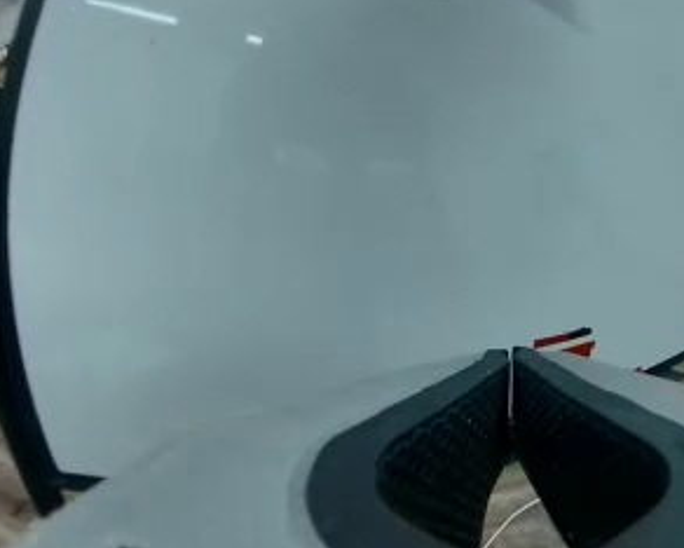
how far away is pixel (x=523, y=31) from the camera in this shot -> 269 mm
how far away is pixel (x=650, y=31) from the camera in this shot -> 279 mm
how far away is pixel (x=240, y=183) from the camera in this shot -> 283 mm
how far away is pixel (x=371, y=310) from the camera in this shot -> 326 mm
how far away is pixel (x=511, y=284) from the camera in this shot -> 343 mm
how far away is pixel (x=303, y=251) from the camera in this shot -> 304 mm
